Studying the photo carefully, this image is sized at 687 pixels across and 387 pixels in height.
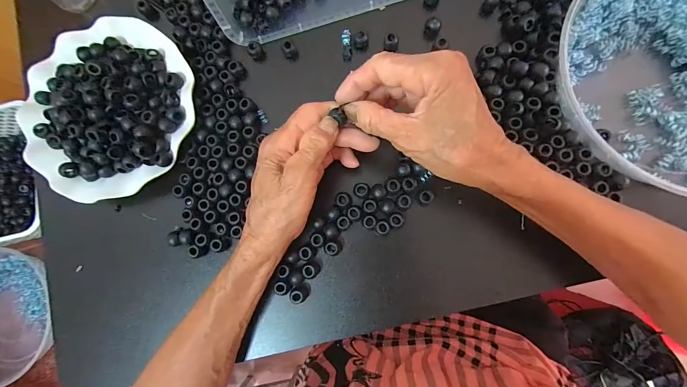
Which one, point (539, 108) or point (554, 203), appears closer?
point (554, 203)

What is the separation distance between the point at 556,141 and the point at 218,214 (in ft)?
1.039

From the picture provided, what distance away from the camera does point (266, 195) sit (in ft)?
0.722

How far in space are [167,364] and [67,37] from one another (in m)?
0.329

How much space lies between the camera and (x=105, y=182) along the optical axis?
294 mm

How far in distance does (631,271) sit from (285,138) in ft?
0.845

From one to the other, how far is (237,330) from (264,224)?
103mm

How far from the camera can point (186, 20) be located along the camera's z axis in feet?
1.025

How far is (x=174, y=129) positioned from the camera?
0.944ft

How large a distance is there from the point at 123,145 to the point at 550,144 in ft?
1.265

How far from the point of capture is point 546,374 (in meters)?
0.342

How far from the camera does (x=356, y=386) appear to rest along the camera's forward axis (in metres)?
0.290

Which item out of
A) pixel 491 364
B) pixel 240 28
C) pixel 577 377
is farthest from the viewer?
pixel 577 377

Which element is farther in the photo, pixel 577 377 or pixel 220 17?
pixel 577 377

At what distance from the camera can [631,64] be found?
0.909 feet

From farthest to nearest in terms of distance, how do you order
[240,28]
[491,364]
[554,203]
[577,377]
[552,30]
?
[577,377] → [491,364] → [240,28] → [552,30] → [554,203]

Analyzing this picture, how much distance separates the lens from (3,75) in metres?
0.453

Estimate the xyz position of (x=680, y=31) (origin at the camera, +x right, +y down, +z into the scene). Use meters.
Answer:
(0.293, -0.142, 0.263)

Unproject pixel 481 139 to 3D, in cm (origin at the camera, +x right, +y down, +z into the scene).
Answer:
(8.5, -3.4, 18.6)

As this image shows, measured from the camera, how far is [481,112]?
0.187 metres

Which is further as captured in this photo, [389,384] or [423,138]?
[389,384]

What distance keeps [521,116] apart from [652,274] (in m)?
0.149

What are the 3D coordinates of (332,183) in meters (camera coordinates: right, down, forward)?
(-0.011, -0.010, 0.301)
